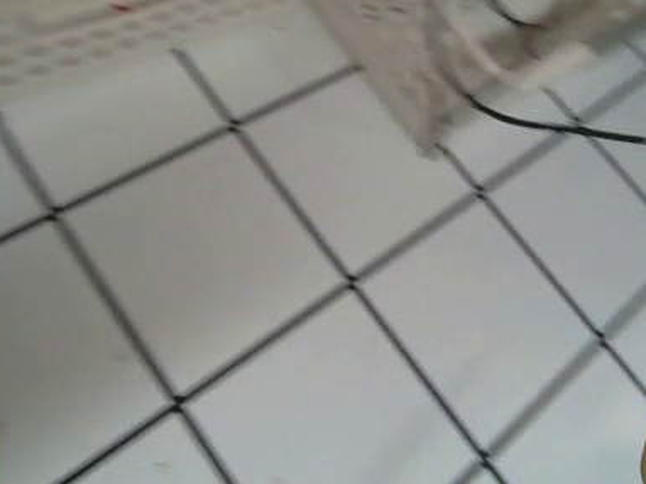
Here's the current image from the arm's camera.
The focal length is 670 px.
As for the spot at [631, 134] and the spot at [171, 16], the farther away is the spot at [631, 134].
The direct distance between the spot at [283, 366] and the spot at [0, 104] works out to 17.7 centimetres.
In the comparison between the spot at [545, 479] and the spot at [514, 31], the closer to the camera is the spot at [545, 479].
